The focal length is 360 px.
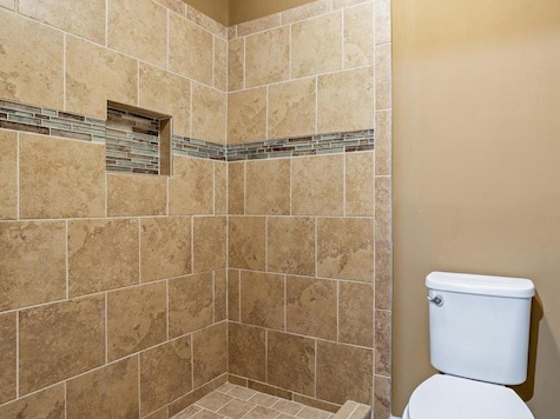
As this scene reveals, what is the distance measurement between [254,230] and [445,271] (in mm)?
1050

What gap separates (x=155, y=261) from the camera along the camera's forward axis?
1.79m

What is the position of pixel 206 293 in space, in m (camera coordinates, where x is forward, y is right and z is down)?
(2.06, -0.40, 0.48)

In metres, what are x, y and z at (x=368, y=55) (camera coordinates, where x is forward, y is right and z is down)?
(1.69, 0.43, -0.74)

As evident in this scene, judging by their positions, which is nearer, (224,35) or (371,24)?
(371,24)

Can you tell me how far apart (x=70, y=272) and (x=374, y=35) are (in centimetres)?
168

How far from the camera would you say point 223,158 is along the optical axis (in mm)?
2164

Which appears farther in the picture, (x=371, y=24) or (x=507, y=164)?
(x=371, y=24)

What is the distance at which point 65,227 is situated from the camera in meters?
1.48

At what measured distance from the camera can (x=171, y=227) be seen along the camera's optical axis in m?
1.87

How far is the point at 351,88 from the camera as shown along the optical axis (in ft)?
5.69

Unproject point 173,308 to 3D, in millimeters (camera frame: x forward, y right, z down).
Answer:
(1885, -532, 508)

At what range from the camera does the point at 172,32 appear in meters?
1.87

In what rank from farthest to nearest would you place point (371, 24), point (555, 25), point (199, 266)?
point (199, 266) > point (371, 24) > point (555, 25)

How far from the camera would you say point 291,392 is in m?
1.93

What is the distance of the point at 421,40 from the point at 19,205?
5.78ft

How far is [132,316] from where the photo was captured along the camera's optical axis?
170 cm

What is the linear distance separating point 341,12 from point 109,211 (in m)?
1.44

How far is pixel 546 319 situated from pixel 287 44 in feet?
5.91

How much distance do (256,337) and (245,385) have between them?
0.30 m

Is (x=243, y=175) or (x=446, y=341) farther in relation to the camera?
(x=243, y=175)

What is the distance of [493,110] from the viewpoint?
4.71 ft

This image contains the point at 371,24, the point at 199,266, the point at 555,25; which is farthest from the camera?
the point at 199,266
